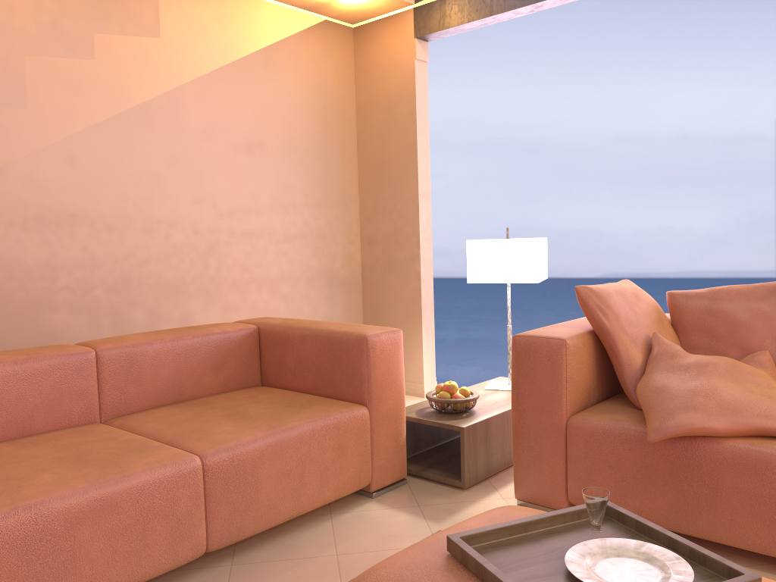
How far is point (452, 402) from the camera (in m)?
2.933
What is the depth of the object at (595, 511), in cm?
151.7
